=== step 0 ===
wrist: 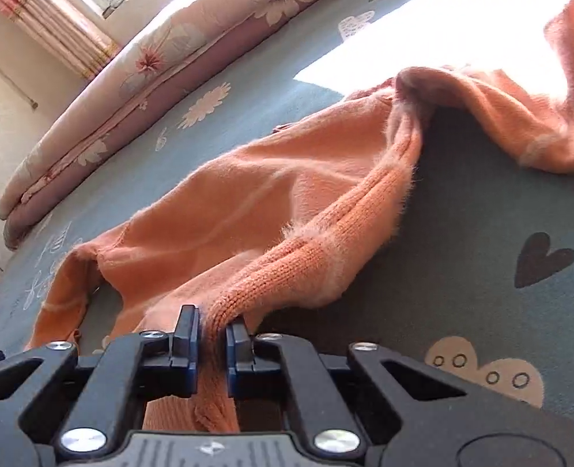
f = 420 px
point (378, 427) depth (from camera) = 7.1 centimeters
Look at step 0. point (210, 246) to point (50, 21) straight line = 262.3 centimeters
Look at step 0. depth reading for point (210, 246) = 46.4 centimeters
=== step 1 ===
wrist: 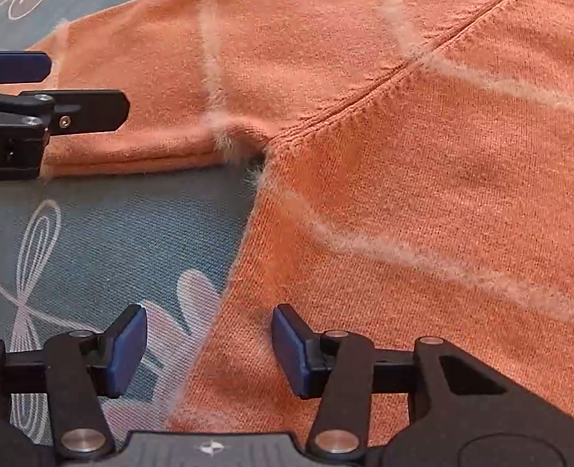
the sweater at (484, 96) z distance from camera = 16.9 centimeters
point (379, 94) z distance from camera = 17.9 centimeters
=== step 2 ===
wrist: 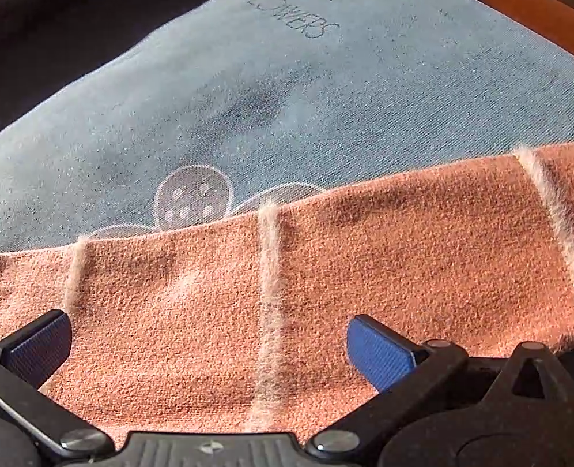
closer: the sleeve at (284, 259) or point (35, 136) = the sleeve at (284, 259)
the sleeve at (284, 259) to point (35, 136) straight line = 27.5 centimeters
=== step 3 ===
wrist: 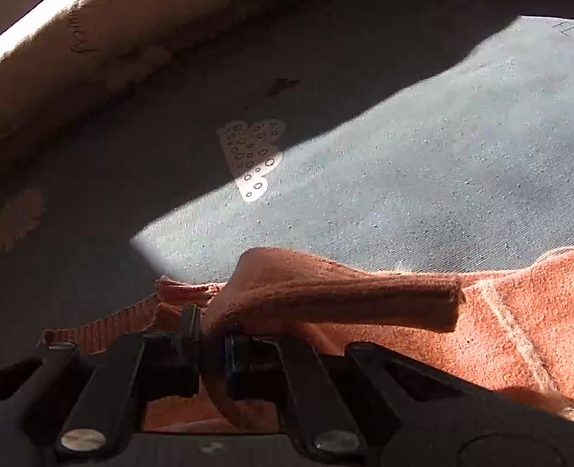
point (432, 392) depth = 7.9 centimeters
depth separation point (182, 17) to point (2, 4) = 104.9 centimeters
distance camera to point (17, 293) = 43.1 centimeters
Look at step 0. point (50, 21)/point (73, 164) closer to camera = point (73, 164)
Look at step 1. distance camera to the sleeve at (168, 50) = 22.4 centimeters
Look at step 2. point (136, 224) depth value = 23.8 centimeters
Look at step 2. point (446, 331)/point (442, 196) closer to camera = point (446, 331)
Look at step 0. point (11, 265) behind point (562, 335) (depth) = 106.1 centimeters
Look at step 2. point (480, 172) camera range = 19.9 centimeters
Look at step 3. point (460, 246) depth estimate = 27.5 centimeters
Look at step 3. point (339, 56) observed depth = 47.6 centimeters
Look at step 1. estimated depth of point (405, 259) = 15.9 centimeters
